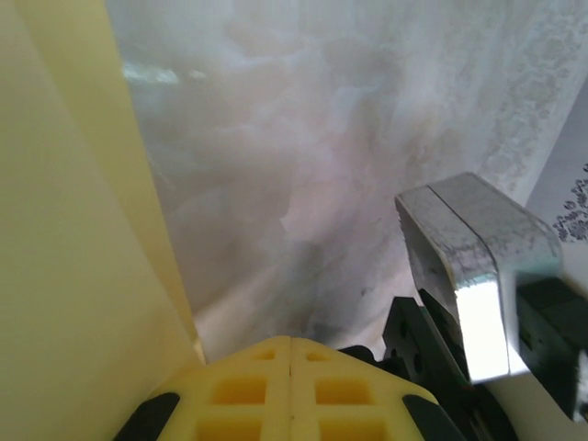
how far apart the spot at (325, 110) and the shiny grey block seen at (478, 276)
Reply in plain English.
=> Estimated: 5.9 cm.
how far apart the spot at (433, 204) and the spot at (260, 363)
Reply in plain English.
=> Estimated: 5.7 cm.
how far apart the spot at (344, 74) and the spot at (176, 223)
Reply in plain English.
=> Estimated: 6.2 cm.
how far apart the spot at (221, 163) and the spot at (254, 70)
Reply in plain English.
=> Estimated: 2.2 cm.
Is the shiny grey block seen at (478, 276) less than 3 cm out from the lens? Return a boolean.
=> false
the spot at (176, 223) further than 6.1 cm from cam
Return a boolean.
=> true
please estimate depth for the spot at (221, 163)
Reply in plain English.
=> About 8.3 cm from the camera.
